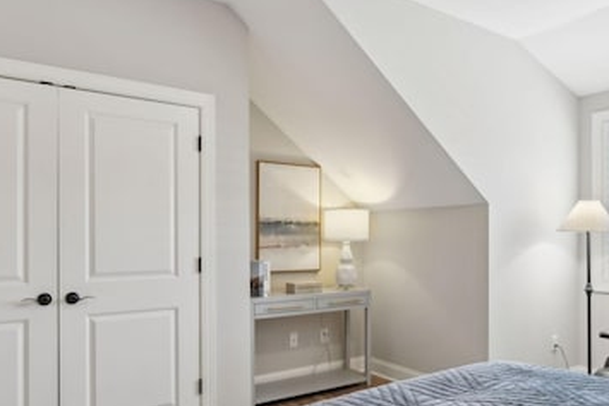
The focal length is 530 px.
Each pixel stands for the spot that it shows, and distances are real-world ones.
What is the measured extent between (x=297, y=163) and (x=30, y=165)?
213 centimetres

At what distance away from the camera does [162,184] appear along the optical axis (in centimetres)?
304

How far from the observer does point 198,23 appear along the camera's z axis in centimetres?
322

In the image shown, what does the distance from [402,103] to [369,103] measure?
245mm

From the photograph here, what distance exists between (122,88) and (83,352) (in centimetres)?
141

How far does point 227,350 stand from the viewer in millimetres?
3232

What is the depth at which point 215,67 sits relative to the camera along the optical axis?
326 cm

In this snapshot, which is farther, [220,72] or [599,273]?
[599,273]

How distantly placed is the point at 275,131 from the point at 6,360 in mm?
2475

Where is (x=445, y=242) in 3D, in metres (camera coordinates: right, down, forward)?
(1.06, 0.30, 3.87)

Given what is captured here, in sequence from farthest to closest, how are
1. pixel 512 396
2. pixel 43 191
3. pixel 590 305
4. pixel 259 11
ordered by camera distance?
pixel 590 305 > pixel 259 11 > pixel 43 191 > pixel 512 396

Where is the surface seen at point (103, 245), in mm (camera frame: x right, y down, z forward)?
(-1055, 234, 2847)

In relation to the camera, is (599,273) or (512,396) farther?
(599,273)

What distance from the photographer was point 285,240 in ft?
13.9

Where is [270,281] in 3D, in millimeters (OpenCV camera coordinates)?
(-260, 624, 4113)

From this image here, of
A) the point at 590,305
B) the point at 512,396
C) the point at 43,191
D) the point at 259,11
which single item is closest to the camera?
the point at 512,396

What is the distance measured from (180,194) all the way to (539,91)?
2.78 m

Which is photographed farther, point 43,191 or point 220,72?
point 220,72

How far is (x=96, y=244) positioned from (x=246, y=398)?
1.32m

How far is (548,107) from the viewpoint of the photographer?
4018mm

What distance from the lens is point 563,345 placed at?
12.9 feet

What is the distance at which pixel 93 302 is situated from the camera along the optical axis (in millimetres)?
2809

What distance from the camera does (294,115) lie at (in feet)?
13.3
